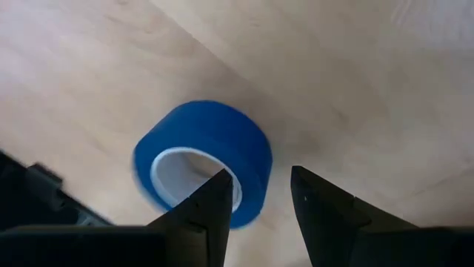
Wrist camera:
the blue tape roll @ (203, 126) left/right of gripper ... left
